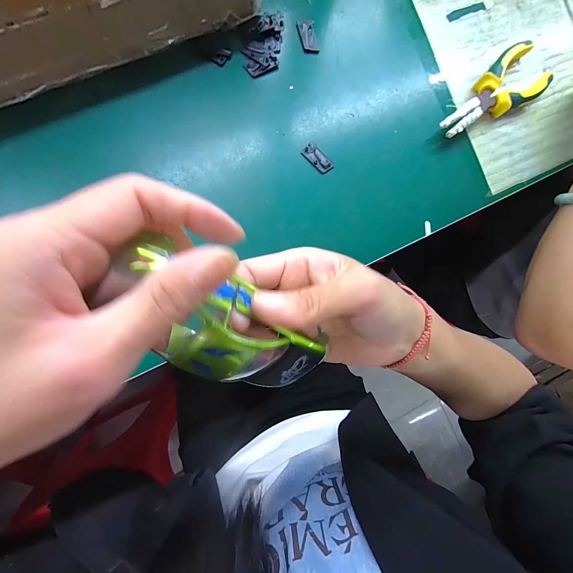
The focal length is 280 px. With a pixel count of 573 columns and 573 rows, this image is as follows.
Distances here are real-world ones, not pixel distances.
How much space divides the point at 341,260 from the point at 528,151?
34.0cm

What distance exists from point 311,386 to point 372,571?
24.6cm

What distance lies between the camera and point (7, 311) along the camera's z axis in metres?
0.080

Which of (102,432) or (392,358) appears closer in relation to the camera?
(392,358)

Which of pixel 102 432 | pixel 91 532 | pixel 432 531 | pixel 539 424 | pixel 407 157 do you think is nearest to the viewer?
pixel 432 531

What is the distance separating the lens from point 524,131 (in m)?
0.330

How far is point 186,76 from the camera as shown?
0.885ft

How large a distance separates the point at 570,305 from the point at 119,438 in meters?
0.846

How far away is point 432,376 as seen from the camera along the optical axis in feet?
0.706

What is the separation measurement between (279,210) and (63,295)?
0.708ft

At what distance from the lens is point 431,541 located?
0.168 meters

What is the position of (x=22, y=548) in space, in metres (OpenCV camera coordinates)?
(-0.418, 0.415, 0.438)

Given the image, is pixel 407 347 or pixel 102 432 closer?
pixel 407 347

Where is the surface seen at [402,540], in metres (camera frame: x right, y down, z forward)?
(0.075, 0.165, 0.180)

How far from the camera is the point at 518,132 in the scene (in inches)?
12.94

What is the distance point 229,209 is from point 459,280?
17.93 inches

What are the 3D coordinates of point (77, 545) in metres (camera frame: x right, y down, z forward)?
(-0.334, 0.414, 0.441)

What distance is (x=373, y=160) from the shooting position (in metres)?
0.301

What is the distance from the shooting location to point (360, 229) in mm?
295

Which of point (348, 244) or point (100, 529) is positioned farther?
point (100, 529)

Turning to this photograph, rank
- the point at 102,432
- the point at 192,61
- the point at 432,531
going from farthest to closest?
the point at 102,432
the point at 192,61
the point at 432,531

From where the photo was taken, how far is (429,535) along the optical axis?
0.558 ft

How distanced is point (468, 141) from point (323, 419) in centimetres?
39.9
